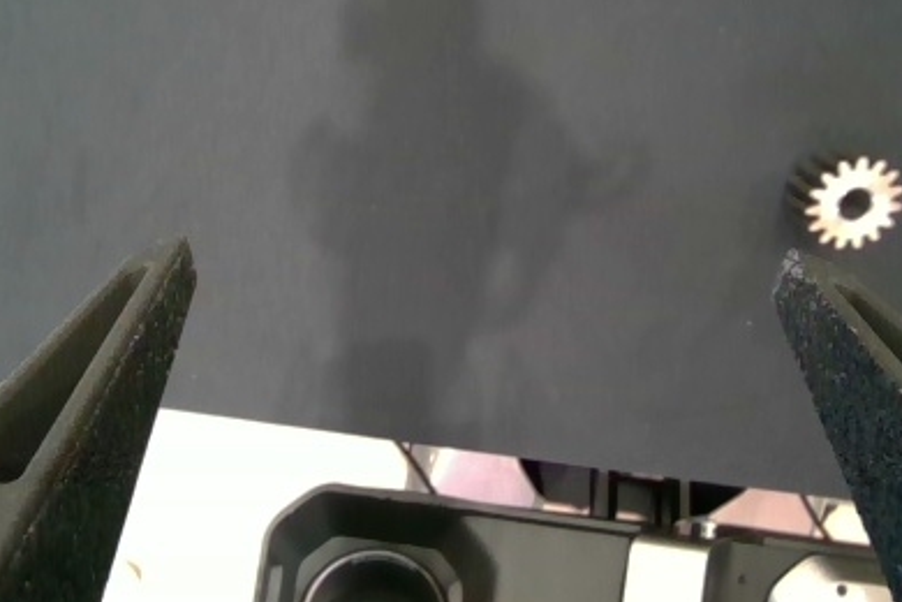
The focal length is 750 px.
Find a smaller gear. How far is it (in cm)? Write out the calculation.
Pixel: (847, 191)
Endpoints: (844, 159), (849, 247)
Span in the image = √((849 - 844)² + (247 - 159)²) = 88 px
Actual span ≈ 4.1 cm
Depth = focal length × actual span / span in the image = 750 × 4.1 / 88 = 34.9 cm
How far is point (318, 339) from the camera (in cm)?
39.2
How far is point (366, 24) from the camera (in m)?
0.331
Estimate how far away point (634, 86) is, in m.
0.340
